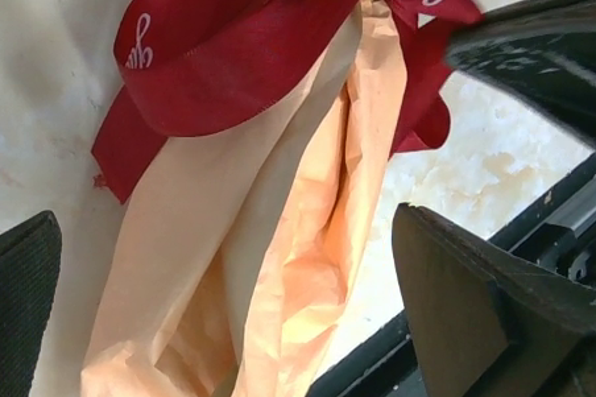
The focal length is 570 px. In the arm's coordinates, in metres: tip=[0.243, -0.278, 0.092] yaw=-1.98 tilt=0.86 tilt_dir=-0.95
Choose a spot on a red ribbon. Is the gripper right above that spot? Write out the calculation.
Red ribbon: at (230, 25)
Where the gripper would land: (177, 193)
Offset right in the image ≈ 0.004 m
Offset up in the image ≈ 0.051 m
Image right, in the arm's axes = (cos(yaw), sin(yaw)) = (cos(-1.98), sin(-1.98)) = (-0.398, -0.917)
Image up, in the arm's axes = (-sin(yaw), cos(yaw)) = (0.917, -0.398)
Move = offset right · image right + offset up · image up = 0.004 · (-0.398, -0.917) + 0.051 · (0.917, -0.398) = (0.045, -0.024) m
New position = tip + move = (0.243, -0.278) + (0.045, -0.024) = (0.288, -0.302) m
Length of the move = √(0.045² + (-0.024)²) = 0.051 m
Lined up (within 0.02 m)? 0.051 ≥ 0.02, so no
